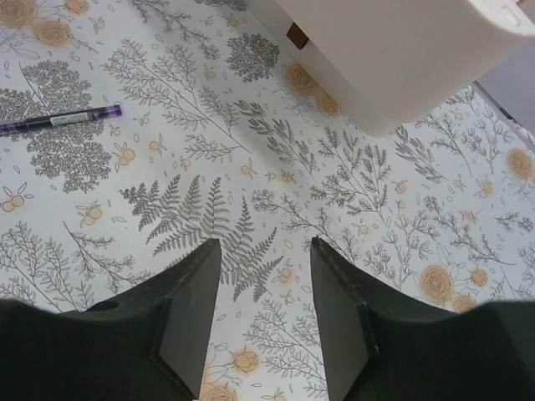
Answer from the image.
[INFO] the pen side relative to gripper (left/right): left
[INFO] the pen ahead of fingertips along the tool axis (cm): 14.4
